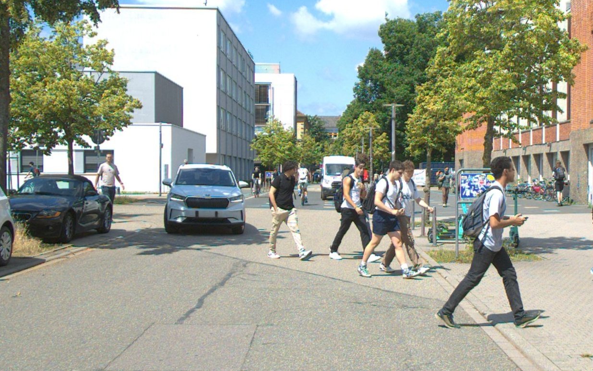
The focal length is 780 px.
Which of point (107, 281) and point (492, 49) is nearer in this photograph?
point (107, 281)

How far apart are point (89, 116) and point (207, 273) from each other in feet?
74.0

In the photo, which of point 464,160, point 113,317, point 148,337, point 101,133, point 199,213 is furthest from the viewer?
point 464,160

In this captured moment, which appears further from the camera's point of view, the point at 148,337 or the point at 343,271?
the point at 343,271

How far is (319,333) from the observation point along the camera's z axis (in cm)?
779

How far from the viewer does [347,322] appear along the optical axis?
843 centimetres

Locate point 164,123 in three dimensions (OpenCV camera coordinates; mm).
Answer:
(-9792, -4423, 58797)

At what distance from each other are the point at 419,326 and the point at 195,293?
340cm

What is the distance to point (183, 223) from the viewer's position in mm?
18503

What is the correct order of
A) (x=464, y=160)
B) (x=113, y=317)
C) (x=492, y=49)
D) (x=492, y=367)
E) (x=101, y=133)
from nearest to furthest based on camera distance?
(x=492, y=367)
(x=113, y=317)
(x=492, y=49)
(x=101, y=133)
(x=464, y=160)

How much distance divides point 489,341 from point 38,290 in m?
5.91

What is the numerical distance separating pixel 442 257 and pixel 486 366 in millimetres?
7894

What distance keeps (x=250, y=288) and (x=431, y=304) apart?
8.59 ft

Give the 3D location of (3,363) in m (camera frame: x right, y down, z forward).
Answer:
(-2.37, 1.38, 6.55)

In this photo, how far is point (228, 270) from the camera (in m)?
12.6

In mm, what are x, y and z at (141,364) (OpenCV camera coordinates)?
(-1278, 1413, 6589)

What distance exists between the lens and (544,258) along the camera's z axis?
46.0 feet

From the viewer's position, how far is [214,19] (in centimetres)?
7261

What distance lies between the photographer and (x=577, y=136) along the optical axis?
109ft

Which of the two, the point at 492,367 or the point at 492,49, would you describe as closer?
the point at 492,367

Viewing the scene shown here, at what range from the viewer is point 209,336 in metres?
7.62

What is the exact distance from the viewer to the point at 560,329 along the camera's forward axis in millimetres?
7972

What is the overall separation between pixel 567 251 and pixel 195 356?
10.5m
